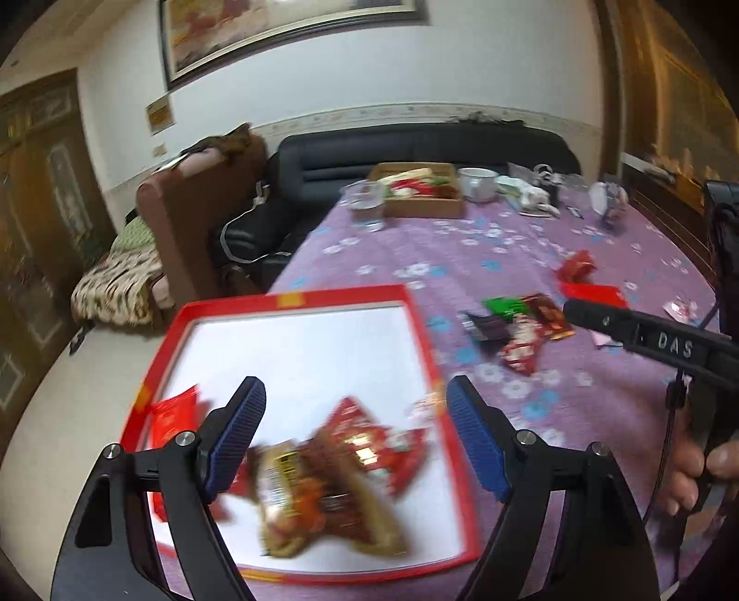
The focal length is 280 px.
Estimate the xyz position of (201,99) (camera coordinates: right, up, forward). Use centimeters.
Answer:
(-111.6, 147.5, 143.4)

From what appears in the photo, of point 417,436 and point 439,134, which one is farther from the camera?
point 439,134

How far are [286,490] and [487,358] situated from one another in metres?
0.205

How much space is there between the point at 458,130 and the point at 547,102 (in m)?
0.718

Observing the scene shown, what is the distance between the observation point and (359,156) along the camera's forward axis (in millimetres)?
1403

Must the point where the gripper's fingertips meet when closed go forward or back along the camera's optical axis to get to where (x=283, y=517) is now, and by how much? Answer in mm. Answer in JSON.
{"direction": "back", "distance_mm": 19}

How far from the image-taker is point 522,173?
39.66 inches

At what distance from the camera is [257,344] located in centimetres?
27.4

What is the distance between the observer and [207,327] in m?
0.298

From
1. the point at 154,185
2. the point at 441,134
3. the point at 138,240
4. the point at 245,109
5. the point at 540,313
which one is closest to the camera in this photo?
the point at 540,313

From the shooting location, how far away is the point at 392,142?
1.345 meters

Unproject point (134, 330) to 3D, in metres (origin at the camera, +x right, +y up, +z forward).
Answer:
(-1.569, -0.189, 1.566)

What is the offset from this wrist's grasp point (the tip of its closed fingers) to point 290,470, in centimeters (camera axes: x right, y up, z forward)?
(-3.6, -5.9, 0.6)

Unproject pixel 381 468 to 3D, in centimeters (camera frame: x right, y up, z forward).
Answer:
(1.6, -10.0, 15.3)

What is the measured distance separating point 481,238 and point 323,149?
132.1 cm

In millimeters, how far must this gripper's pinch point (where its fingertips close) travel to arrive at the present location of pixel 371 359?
123

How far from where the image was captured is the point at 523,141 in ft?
3.925

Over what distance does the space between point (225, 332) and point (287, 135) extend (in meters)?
1.741

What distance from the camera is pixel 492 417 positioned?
0.261 feet

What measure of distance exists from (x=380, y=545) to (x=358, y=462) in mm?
59

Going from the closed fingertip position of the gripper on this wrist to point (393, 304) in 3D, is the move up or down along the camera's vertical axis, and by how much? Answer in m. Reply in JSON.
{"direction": "up", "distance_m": 0.034}

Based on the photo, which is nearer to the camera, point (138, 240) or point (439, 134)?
point (439, 134)

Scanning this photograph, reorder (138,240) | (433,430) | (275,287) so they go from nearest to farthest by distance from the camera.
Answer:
(433,430)
(275,287)
(138,240)

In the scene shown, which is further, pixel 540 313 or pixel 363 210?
pixel 363 210

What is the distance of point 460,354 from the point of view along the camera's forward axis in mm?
252

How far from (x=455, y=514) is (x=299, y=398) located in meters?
0.151

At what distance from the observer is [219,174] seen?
1186mm
